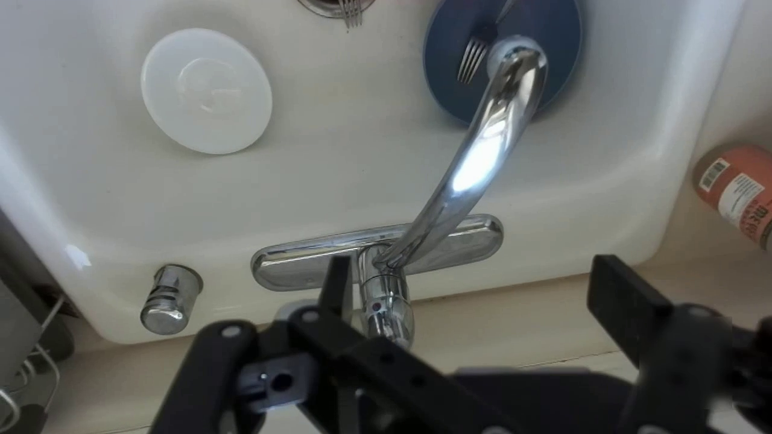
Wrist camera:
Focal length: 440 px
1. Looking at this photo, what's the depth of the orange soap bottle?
40.2 cm
